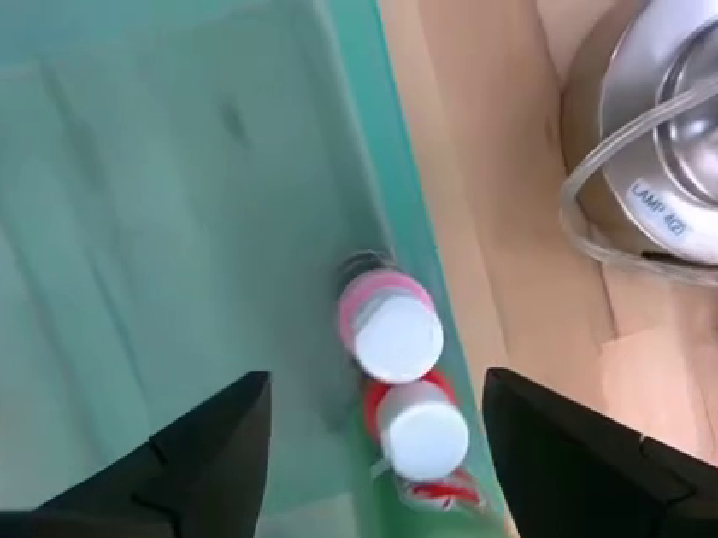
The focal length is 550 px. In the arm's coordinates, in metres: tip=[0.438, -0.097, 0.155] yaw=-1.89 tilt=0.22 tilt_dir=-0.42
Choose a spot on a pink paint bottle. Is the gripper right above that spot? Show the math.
Pink paint bottle: pixel (387, 318)
Where the gripper would land: (368, 338)
Gap right in the image: about 0.005 m
Gap up in the image: about 0.006 m
Image right, in the arm's axes = (cos(yaw), sin(yaw)) = (cos(-1.89), sin(-1.89)) = (-0.314, -0.949)
Image up, in the arm's axes = (-sin(yaw), cos(yaw)) = (0.949, -0.314)
Move = gap right * image right + gap up * image up = 0.005 * (-0.314, -0.949) + 0.006 * (0.949, -0.314) = (0.004, -0.007) m
New position = tip + move = (0.438, -0.097) + (0.004, -0.007) = (0.442, -0.104) m
Length of the move = sqrt(0.004^2 + (-0.007)^2) = 0.008 m
Lined up (within 0.02 m)? 0.008 < 0.02, so yes
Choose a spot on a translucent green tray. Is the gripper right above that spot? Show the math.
Translucent green tray: pixel (125, 161)
Where the gripper would land: (368, 338)
Gap right in the image: about -0.101 m
Gap up in the image: about 0.061 m
Image right, in the arm's axes = (cos(yaw), sin(yaw)) = (cos(-1.89), sin(-1.89)) = (-0.314, -0.949)
Image up, in the arm's axes = (-sin(yaw), cos(yaw)) = (0.949, -0.314)
Move = gap right * image right + gap up * image up = -0.101 * (-0.314, -0.949) + 0.061 * (0.949, -0.314) = (0.090, 0.077) m
New position = tip + move = (0.438, -0.097) + (0.090, 0.077) = (0.528, -0.020) m
Length of the move = sqrt(0.090^2 + 0.077^2) = 0.118 m
Lined up (within 0.02 m)? 0.118 >= 0.02, so no
